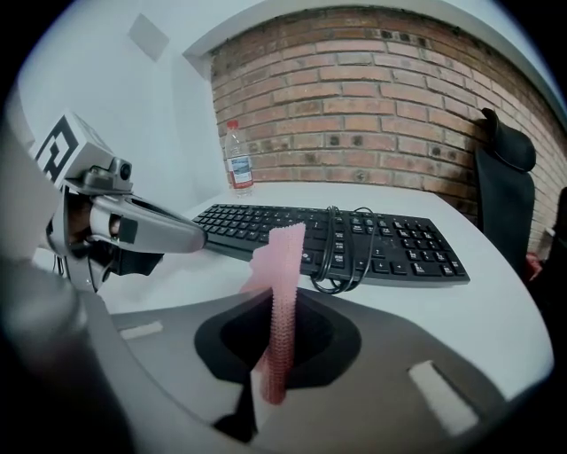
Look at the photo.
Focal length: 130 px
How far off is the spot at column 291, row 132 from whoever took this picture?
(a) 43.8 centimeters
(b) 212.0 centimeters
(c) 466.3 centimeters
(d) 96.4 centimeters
(a) 43.8 centimeters
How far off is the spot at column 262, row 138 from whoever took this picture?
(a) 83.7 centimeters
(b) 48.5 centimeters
(b) 48.5 centimeters
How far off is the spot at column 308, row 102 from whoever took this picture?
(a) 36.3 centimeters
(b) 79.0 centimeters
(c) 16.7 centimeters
(a) 36.3 centimeters
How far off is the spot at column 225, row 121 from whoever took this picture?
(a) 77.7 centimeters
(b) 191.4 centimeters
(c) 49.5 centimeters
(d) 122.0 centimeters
(c) 49.5 centimeters
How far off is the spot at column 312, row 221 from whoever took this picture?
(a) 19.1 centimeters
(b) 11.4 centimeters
(a) 19.1 centimeters
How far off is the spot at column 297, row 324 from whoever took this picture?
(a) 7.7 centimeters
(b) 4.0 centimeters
(a) 7.7 centimeters
